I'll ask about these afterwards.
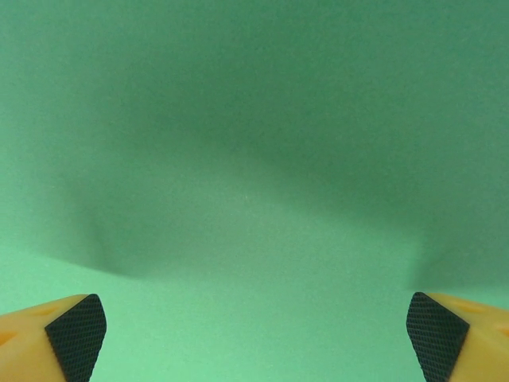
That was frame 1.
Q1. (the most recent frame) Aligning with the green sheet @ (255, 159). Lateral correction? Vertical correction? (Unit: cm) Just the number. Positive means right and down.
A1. [0.0, -4.3]

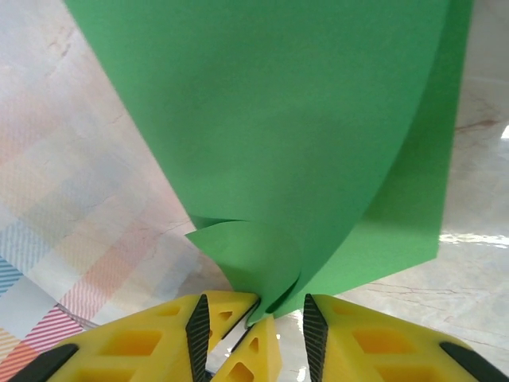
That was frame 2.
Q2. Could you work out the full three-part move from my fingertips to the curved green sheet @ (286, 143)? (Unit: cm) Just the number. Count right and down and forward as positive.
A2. [0.9, -4.5, 2.1]

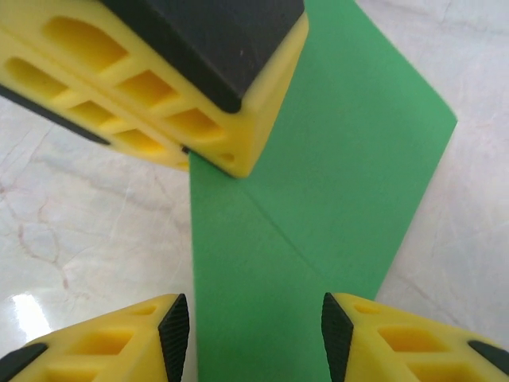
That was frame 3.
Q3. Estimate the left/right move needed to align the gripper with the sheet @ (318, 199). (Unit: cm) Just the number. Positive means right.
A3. 2.4

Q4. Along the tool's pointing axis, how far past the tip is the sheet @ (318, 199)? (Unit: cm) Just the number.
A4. 3.9

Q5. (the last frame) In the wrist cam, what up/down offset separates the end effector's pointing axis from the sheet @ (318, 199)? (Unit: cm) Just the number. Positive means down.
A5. -1.7

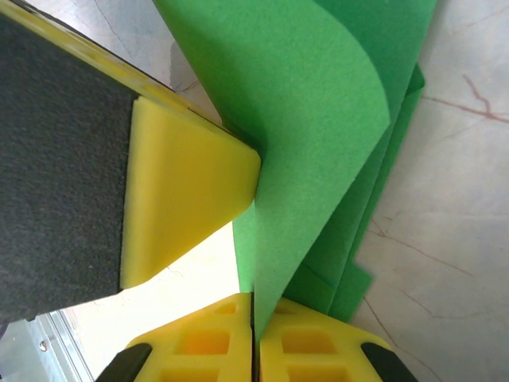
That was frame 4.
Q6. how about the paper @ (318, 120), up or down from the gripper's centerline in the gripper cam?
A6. up

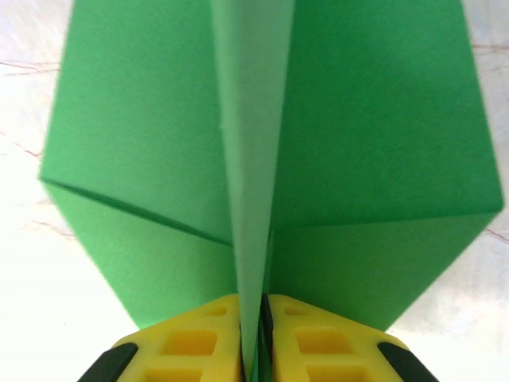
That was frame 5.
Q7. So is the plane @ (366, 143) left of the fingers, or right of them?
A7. right

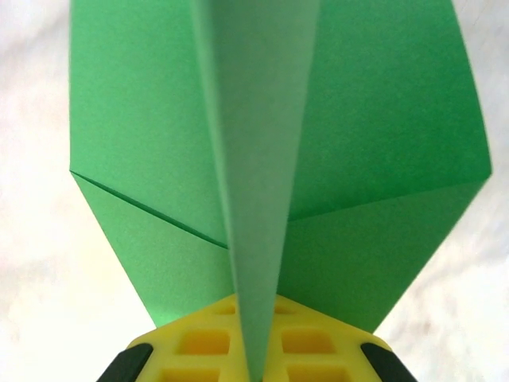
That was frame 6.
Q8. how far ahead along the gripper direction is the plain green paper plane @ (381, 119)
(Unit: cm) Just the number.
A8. 0.7

